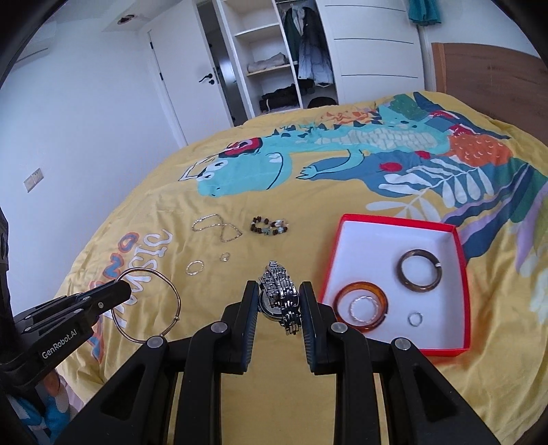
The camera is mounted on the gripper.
depth at the metal watch at (279, 296) (inches) = 4.3
distance from camera to the open wardrobe at (271, 65) (inches) = 48.9
the bed at (308, 393) depth (from camera) (inches) = 7.4
